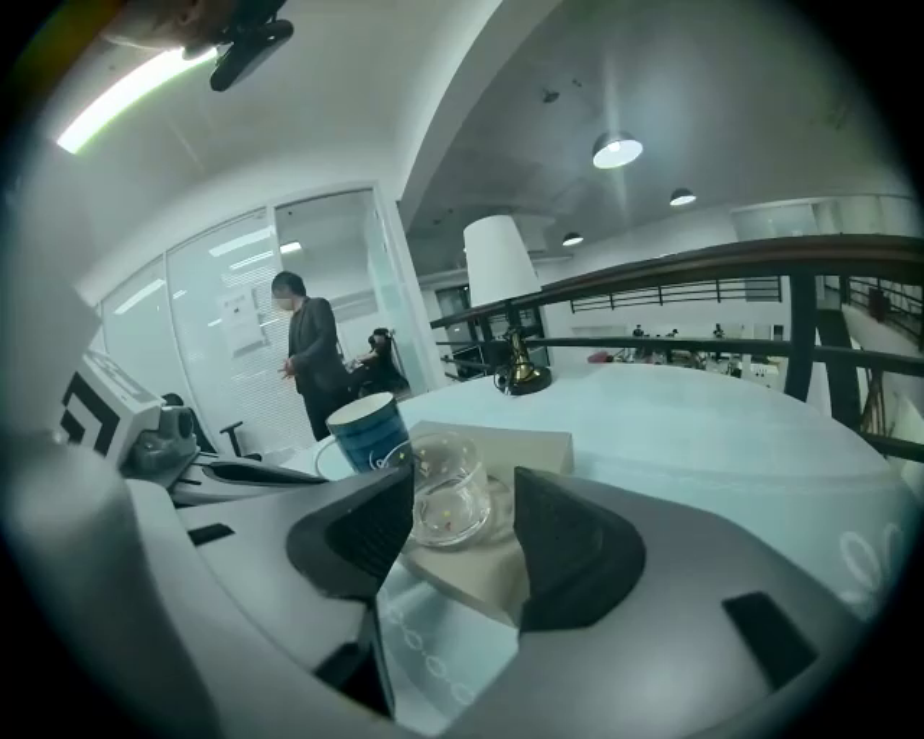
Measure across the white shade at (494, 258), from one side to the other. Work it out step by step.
Physical size: about 12.0 cm
Opposite edges: (468, 265), (526, 251)
Size in the image = sqrt((526 - 468)^2 + (265 - 251)^2) = 60 px
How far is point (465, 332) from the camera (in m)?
5.12
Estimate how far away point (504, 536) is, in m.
0.13
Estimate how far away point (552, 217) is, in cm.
403.4
